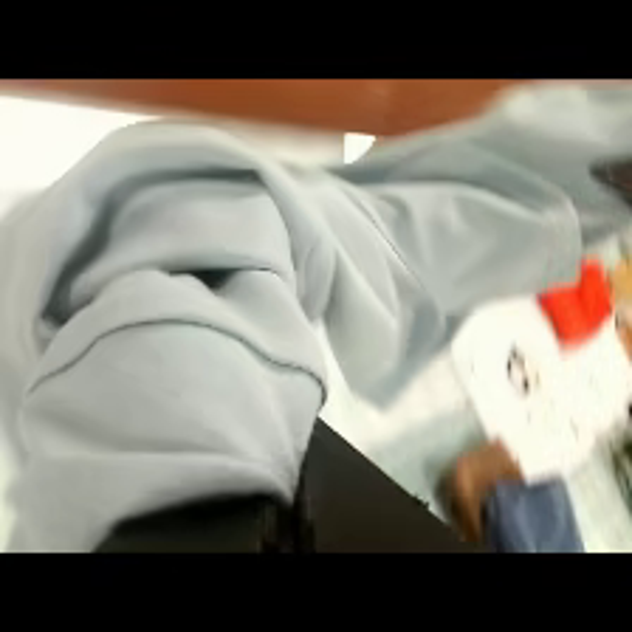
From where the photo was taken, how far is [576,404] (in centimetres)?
111.3

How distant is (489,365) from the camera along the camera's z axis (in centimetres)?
98.6

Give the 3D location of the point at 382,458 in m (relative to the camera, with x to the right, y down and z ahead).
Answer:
(0.098, 0.147, 0.759)

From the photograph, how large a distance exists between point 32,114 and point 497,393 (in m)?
0.700

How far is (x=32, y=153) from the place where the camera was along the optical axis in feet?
1.926

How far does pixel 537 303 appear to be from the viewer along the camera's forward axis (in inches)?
46.00

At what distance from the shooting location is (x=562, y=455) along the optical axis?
101.3 centimetres

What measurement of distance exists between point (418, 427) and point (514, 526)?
0.154 metres

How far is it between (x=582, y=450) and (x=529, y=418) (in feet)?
0.452

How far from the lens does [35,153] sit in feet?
1.932

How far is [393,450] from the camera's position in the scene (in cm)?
77.7

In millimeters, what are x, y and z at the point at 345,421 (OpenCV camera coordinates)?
(56, 104, 746)

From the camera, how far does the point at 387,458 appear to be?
764 mm

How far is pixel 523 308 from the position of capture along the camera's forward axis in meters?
1.127

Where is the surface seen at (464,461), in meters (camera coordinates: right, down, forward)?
(0.209, 0.166, 0.835)
